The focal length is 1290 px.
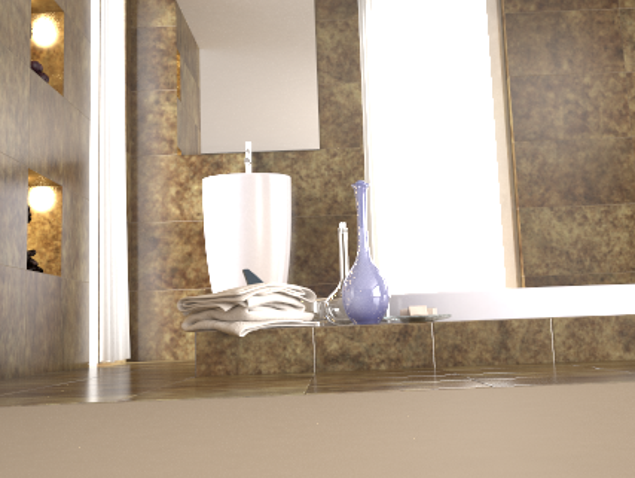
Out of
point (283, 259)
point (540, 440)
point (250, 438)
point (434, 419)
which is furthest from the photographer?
point (283, 259)

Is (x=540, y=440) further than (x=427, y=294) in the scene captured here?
No

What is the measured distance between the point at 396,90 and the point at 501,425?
559 cm

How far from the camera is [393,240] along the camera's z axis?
6918 millimetres

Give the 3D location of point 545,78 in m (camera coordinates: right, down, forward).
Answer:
(1.24, -0.87, 6.98)

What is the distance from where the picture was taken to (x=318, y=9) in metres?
7.02

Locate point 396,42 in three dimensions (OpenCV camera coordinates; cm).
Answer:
(43, -107, 696)

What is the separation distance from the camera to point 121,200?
6.33 m

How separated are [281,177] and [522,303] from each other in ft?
9.60

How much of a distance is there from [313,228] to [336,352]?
10.7 feet

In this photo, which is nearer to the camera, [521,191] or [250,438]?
[250,438]

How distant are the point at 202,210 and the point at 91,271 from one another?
67cm

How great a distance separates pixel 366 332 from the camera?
12.1 ft

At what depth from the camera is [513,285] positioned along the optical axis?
700cm

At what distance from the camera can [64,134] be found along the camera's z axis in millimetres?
5208

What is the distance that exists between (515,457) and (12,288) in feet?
11.4

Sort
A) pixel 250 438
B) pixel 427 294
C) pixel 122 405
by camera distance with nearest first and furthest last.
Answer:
pixel 250 438
pixel 122 405
pixel 427 294

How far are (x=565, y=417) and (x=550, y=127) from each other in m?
5.58

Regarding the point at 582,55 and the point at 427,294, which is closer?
the point at 427,294

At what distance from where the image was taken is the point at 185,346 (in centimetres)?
690

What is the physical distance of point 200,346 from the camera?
3703 mm

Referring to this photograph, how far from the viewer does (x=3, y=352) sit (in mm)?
4240

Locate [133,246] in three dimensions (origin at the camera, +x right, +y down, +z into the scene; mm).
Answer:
(-979, 28, 6943)
